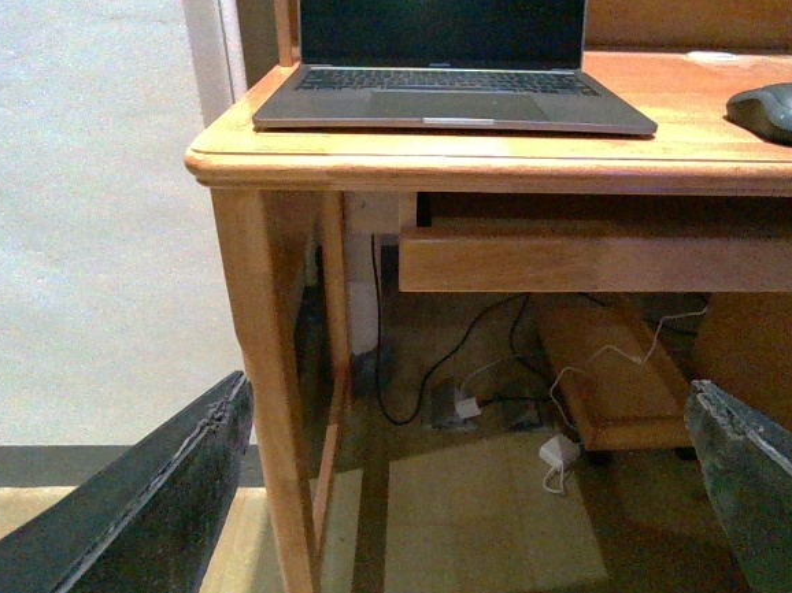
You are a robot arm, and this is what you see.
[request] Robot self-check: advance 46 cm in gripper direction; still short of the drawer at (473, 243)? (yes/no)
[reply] No.
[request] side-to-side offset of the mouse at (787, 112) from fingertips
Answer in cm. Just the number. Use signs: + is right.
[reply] 26.0
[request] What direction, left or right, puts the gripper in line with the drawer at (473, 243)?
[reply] right
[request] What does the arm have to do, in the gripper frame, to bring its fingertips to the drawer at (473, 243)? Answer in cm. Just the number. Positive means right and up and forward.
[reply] 2.9, -10.1, 27.2
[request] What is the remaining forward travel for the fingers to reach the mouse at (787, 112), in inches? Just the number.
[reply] 12.9
